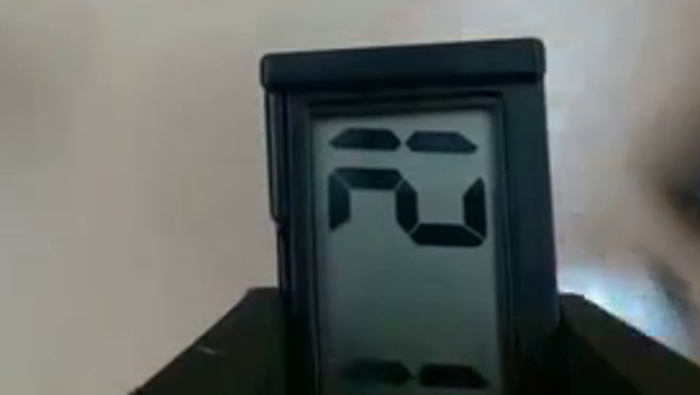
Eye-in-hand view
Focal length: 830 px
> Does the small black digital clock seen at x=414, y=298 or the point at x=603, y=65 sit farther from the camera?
Of the small black digital clock seen at x=414, y=298 and the point at x=603, y=65, the one farther from the camera is the point at x=603, y=65.
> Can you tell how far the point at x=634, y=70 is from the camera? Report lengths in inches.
The estimated depth of the point at x=634, y=70 from the camera is 7.2 in.
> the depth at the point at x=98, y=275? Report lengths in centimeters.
In camera coordinates, the point at x=98, y=275 has a depth of 17.7 cm.
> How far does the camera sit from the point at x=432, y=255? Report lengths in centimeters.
The depth of the point at x=432, y=255 is 9.4 cm.
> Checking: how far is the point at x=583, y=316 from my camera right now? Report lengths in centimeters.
The camera is separated from the point at x=583, y=316 by 9.7 cm.
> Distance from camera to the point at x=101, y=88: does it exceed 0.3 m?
no
